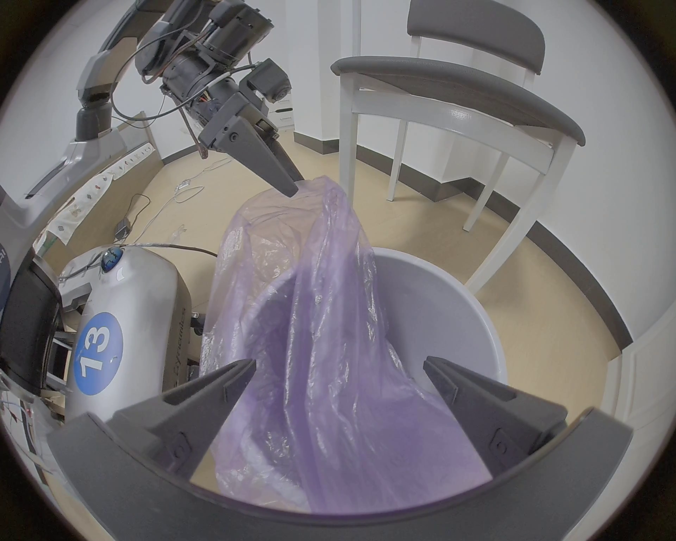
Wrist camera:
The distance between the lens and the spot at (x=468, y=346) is 15.1 cm.
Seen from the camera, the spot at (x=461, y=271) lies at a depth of 47.8 cm.
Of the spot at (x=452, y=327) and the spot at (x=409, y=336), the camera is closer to the spot at (x=452, y=327).
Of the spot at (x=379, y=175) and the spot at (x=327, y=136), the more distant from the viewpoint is the spot at (x=327, y=136).
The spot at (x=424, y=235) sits 57.8 cm from the camera.
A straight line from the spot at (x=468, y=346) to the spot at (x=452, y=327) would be 2.7 cm long.
